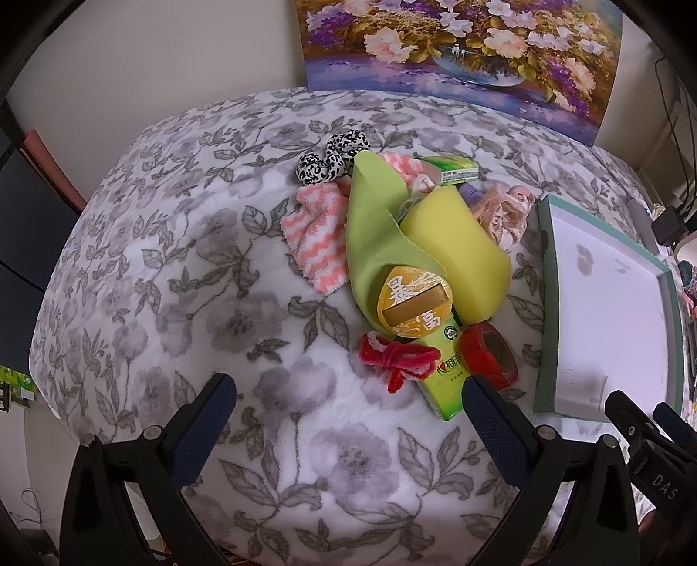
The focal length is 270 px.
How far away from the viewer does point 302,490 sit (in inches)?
6.58

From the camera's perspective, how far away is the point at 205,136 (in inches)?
14.53

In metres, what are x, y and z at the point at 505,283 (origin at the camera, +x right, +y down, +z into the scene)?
(0.126, -0.013, 0.187)

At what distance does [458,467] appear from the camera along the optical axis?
164 mm

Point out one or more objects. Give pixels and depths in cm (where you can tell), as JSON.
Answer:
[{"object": "red fuzzy tie", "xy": [394, 355]}, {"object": "flowered blanket", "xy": [183, 270], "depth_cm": 25.5}, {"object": "green packet", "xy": [444, 379], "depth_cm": 17.1}, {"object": "yellow sponge", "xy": [453, 248], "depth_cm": 17.1}, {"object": "round gold tin", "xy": [414, 303], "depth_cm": 17.3}, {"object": "small green box", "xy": [455, 168], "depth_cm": 23.0}]

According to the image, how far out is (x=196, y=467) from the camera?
0.065m

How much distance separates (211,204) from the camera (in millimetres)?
287

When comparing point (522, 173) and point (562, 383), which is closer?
point (562, 383)

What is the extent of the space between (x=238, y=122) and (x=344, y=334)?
0.422 metres

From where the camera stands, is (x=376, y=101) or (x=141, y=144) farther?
(x=141, y=144)

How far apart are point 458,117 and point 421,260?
33.2cm

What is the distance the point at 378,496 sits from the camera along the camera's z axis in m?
0.162

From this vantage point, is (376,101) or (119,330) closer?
(119,330)

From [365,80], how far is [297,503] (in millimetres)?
591

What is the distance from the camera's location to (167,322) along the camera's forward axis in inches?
9.14

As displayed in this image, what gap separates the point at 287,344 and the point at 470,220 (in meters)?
0.178

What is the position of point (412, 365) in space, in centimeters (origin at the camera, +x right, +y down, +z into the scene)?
(4.1, 4.2, 16.1)

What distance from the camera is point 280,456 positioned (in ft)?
0.588
